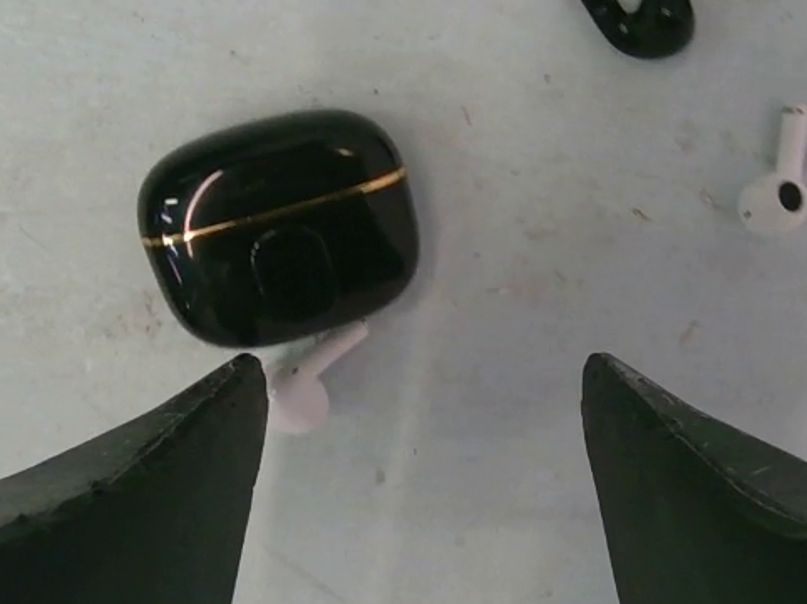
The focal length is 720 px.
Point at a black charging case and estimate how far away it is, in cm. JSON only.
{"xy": [277, 201], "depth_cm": 13.4}
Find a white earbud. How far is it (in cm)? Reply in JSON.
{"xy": [774, 204], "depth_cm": 16.8}
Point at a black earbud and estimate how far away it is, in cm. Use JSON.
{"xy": [650, 34], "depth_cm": 15.1}
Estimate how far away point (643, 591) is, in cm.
10.7
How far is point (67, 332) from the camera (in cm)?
15.7
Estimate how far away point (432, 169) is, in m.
0.161
